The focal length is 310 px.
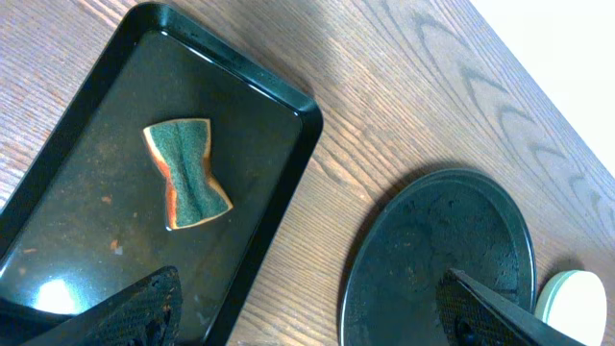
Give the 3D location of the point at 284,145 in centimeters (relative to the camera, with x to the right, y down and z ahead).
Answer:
(-2.7, -2.9, 33.1)

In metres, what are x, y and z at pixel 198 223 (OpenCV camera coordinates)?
(-0.100, 0.045, 0.279)

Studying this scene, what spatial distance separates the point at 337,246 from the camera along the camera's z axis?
362 mm

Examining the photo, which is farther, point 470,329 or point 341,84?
point 341,84

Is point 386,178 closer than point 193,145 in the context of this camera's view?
No

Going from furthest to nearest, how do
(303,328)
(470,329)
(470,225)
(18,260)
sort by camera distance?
(470,225), (303,328), (18,260), (470,329)

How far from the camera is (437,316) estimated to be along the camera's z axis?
0.427 meters

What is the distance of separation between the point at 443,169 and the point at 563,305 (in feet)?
1.206

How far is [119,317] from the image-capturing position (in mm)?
67

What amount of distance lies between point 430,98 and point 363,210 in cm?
18.4

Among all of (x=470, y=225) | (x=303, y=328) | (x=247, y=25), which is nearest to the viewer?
(x=247, y=25)

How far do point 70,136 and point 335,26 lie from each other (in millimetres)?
286

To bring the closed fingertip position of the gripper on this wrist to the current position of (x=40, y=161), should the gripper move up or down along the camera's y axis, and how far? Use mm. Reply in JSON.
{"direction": "up", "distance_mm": 42}

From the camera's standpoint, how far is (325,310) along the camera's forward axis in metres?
0.354

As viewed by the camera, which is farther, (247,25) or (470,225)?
(470,225)

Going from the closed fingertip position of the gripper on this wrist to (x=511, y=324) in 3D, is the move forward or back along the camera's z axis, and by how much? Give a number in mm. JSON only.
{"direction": "back", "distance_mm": 32}

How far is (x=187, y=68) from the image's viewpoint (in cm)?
28.9

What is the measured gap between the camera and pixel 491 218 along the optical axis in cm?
47.4

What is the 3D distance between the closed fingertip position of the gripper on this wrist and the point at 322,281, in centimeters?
27.3

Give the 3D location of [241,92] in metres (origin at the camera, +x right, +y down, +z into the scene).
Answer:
(-0.068, -0.080, 0.310)

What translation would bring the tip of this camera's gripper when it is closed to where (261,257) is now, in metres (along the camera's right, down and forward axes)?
(-0.044, 0.044, 0.193)

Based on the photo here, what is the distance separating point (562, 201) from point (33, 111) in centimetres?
76.1

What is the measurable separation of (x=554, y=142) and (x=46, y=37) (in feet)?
2.367

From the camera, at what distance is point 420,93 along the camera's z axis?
41.8 cm

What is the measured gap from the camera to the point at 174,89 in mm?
284

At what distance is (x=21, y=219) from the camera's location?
232 millimetres

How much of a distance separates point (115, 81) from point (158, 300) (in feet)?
0.805
